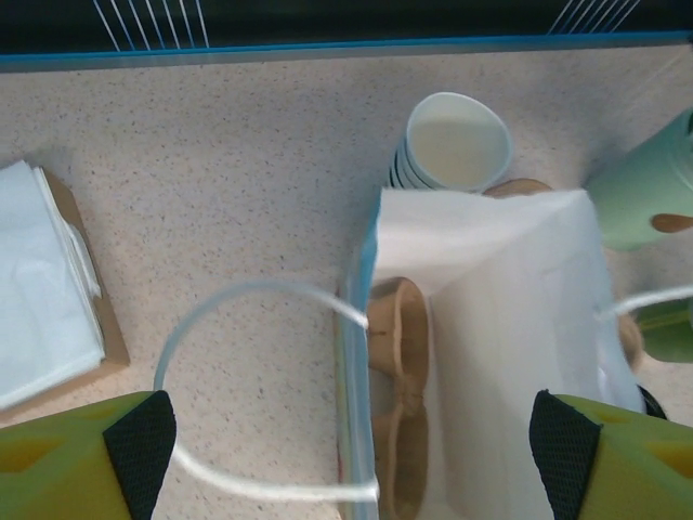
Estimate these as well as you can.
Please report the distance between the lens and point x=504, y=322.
Approximately 310 millimetres
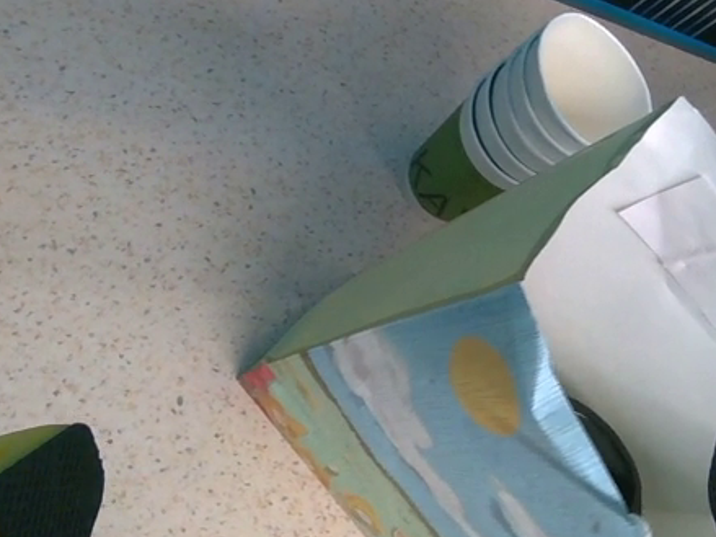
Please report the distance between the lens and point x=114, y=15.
Approximately 419 millimetres
